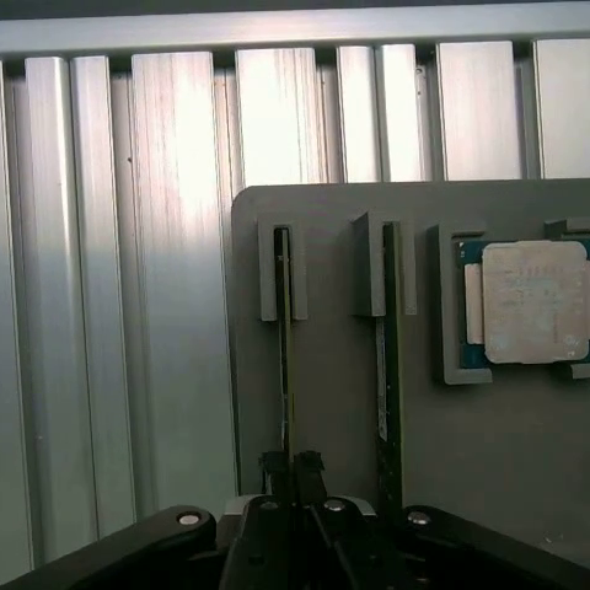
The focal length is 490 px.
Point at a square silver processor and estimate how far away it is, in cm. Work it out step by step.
Location: (536, 285)
Endpoints: (538, 241), (538, 363)
Span in the image = 363 − 241 = 122 px
Actual span ≈ 4.2 cm
Depth = focal length × actual span / span in the image = 490 × 4.2 / 122 = 16.9 cm
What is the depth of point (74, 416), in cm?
18.3
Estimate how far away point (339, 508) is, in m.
0.11
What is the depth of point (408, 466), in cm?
17.8
